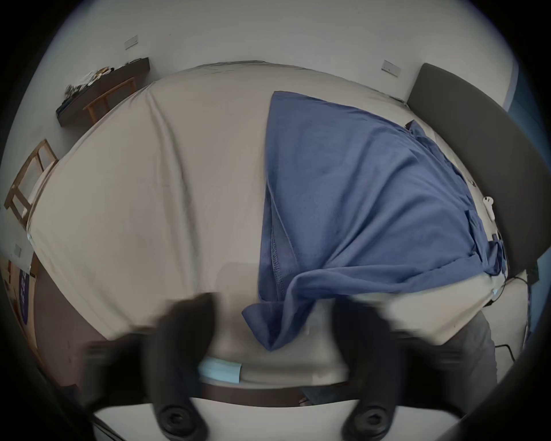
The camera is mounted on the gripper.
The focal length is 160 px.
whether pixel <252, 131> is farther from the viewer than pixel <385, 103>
No
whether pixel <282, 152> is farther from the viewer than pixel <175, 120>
No
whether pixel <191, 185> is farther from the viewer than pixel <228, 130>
No
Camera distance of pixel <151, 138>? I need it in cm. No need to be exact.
24
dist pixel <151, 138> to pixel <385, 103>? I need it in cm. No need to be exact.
104
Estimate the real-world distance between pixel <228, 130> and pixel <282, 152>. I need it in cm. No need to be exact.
11
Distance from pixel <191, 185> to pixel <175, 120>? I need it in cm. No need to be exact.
22
